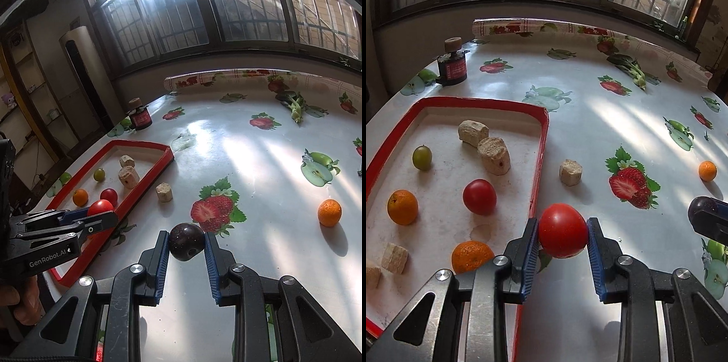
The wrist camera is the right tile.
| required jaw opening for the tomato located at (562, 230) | 1.1 inches |
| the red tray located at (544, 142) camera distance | 8.2 inches |
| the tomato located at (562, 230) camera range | 4.1 inches |
